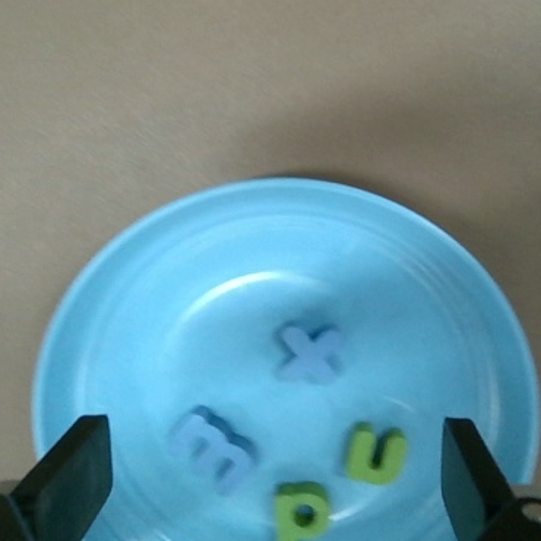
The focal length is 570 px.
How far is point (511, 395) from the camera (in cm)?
22.7
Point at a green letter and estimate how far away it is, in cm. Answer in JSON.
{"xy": [301, 506], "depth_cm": 25.1}
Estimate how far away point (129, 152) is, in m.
0.233
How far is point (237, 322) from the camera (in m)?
0.239
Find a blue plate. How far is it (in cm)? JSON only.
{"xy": [272, 313], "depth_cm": 23.9}
